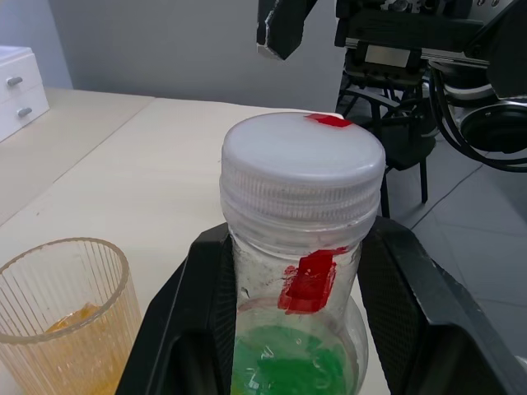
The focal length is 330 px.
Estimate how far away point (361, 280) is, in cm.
8.4
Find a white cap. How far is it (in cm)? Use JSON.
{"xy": [302, 173], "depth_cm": 5.9}
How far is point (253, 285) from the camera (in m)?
0.076
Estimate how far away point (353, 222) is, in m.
0.065
